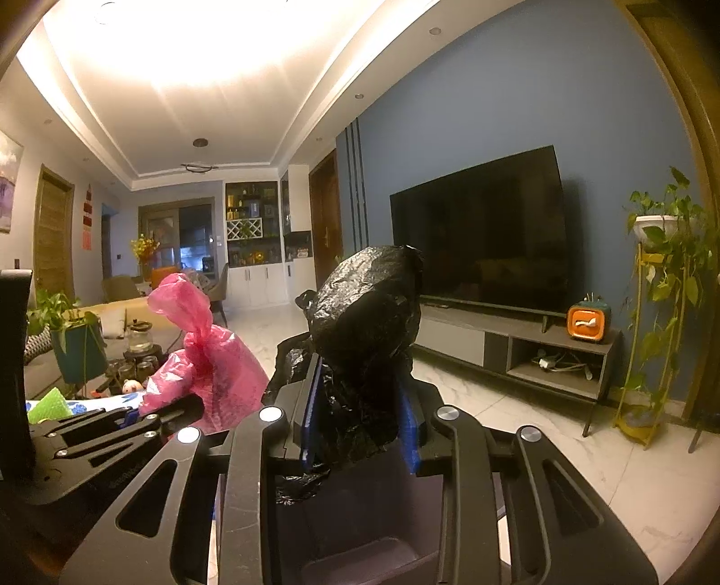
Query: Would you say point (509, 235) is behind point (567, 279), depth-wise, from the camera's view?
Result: Yes
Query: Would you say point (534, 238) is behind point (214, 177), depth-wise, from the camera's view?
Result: No
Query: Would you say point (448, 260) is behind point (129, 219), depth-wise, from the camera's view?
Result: No
